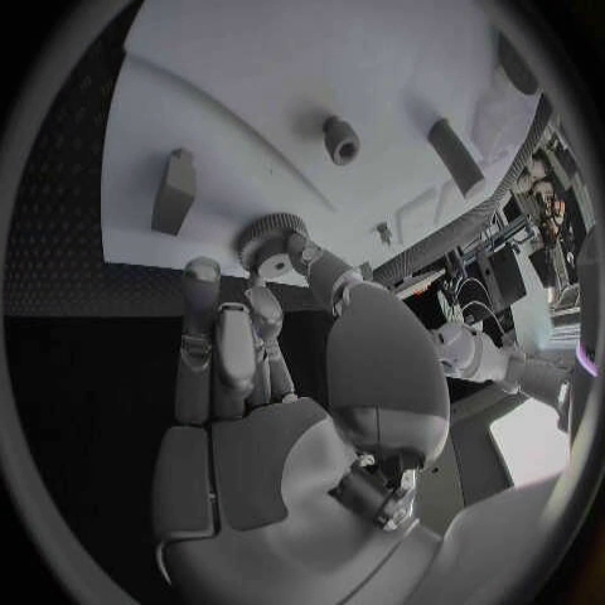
- I need to know which is nearer the camera, point (378, 177) or point (168, 310).
[A] point (378, 177)
[B] point (168, 310)
- A
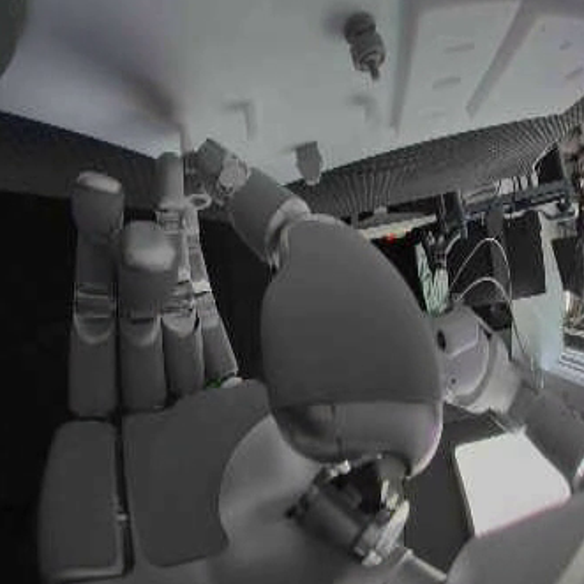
- I need to know which is nearer the camera, point (330, 120) or point (152, 74).
[A] point (330, 120)
[B] point (152, 74)
- B
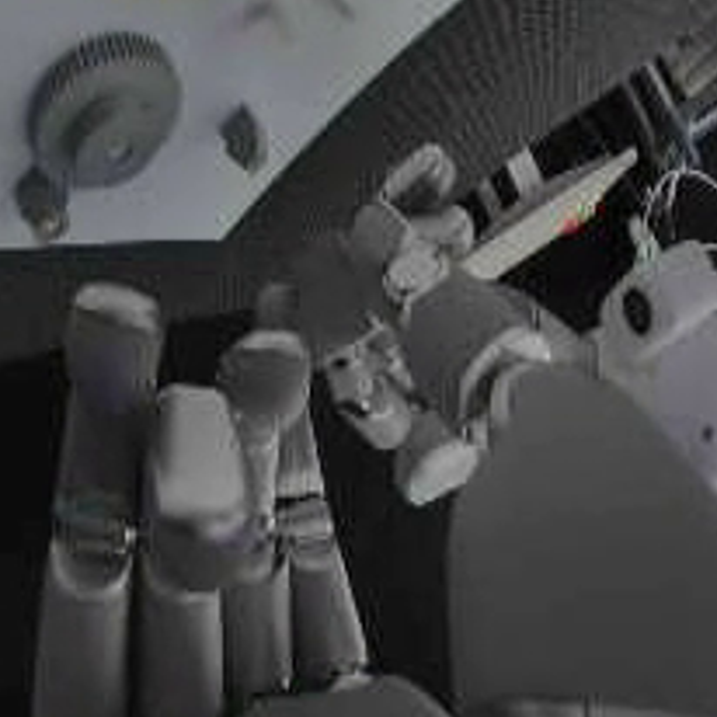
- I need to know which is nearer the camera, point (151, 64) or point (680, 22).
[A] point (680, 22)
[B] point (151, 64)
- B
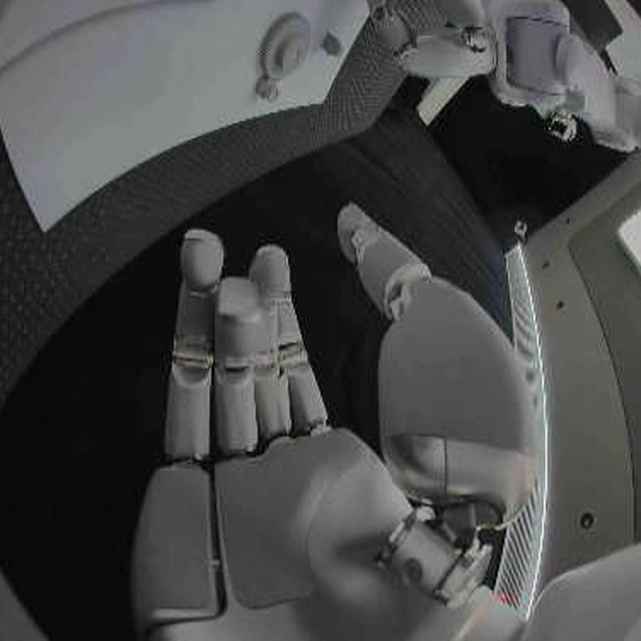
- I need to know which is nearer the camera, point (319, 127) or point (190, 196).
[A] point (319, 127)
[B] point (190, 196)
- B
